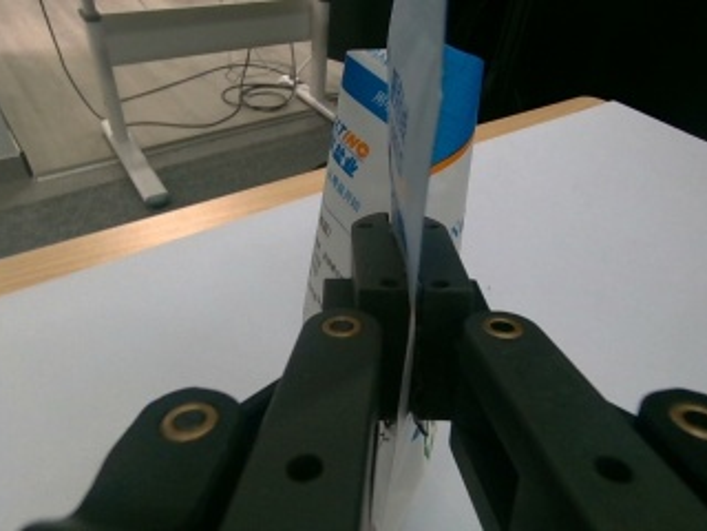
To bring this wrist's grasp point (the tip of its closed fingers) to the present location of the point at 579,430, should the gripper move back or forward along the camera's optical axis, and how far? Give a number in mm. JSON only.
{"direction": "back", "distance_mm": 52}

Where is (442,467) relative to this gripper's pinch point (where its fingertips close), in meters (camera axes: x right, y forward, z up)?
(0.031, 0.092, -0.089)

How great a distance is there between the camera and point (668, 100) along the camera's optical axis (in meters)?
1.176

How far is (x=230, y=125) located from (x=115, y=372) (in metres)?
1.658

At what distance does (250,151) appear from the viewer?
1.621 meters

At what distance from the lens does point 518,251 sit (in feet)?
1.024

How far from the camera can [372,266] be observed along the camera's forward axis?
92 millimetres

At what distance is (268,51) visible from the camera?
6.838 ft

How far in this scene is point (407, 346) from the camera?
84 mm

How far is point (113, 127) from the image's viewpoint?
146.3 centimetres

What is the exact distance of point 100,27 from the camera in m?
1.288

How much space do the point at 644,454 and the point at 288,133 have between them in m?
1.779

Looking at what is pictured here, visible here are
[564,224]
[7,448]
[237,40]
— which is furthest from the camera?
[237,40]

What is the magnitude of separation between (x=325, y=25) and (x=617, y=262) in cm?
168.7

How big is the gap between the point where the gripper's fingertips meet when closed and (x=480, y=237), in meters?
0.226

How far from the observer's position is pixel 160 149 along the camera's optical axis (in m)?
1.561

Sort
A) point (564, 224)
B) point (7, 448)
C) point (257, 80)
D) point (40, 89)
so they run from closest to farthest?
point (7, 448) → point (564, 224) → point (40, 89) → point (257, 80)

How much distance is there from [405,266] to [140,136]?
174.0cm

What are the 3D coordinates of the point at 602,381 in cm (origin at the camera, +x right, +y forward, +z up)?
(12.7, 24.0, -5.9)

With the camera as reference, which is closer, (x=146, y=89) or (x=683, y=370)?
(x=683, y=370)

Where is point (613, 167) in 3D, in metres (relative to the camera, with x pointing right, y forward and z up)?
(0.226, 0.411, 0.086)

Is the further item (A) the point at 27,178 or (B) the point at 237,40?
(B) the point at 237,40

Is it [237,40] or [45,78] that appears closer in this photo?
[237,40]

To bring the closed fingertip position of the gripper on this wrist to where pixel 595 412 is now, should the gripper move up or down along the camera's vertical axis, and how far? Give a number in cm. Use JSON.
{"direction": "down", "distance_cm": 2.3}

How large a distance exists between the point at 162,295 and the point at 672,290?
30.6 centimetres

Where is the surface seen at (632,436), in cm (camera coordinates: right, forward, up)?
(3.2, 5.4, -2.0)

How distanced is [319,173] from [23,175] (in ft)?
4.336
